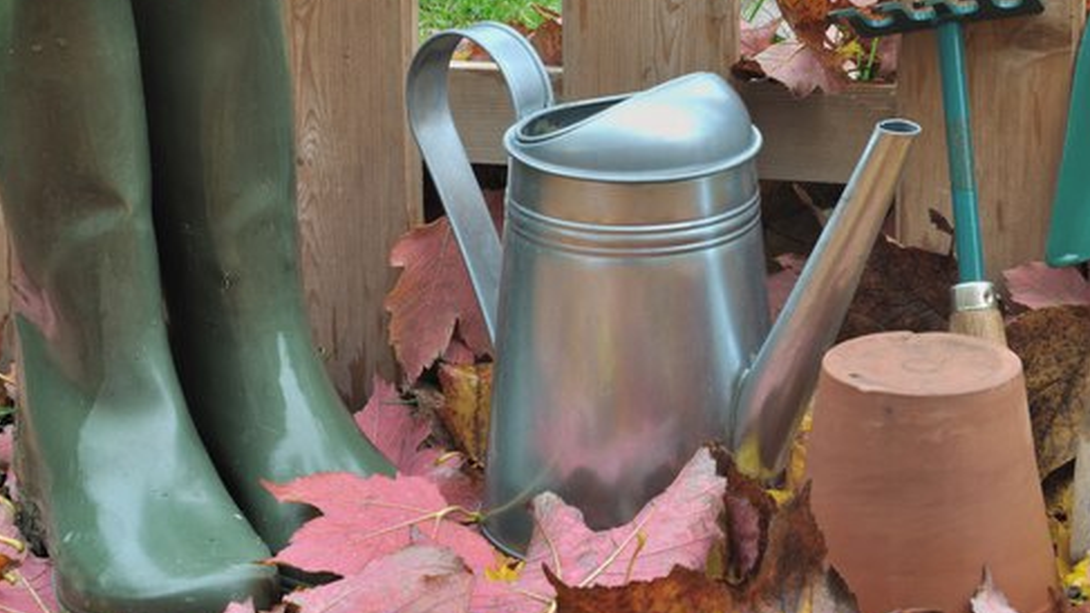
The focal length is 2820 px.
[INFO] the watering can spout seen at column 818, row 307 measured length: 0.18 m
[INFO] the watering can handle seen at column 453, row 148 measured length: 0.16 m
[INFO] the terracotta pot seen at column 929, row 479/the watering can handle seen at column 453, row 148 farther from lens: the watering can handle
[INFO] the watering can spout seen at column 818, row 307 camera depth: 1.32 m
